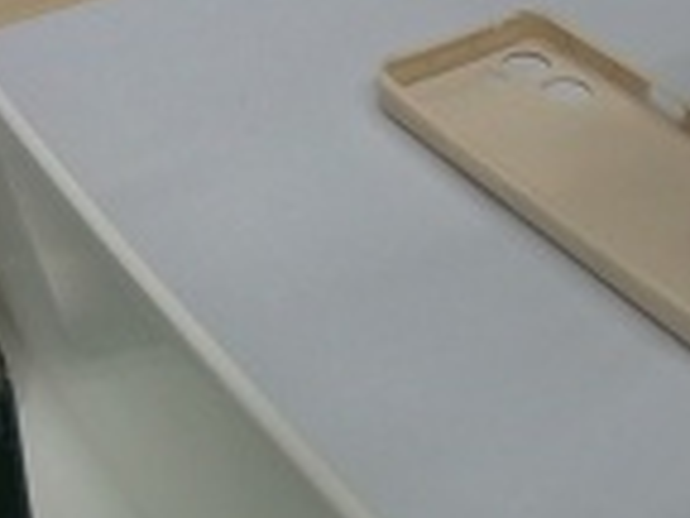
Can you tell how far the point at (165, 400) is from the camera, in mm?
168 mm.

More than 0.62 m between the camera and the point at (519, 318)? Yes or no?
No.

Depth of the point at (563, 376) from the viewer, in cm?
26.6 cm.

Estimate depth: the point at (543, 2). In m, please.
0.425 m.

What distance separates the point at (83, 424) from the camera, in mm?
239 mm.

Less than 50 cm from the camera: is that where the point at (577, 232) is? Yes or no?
Yes.

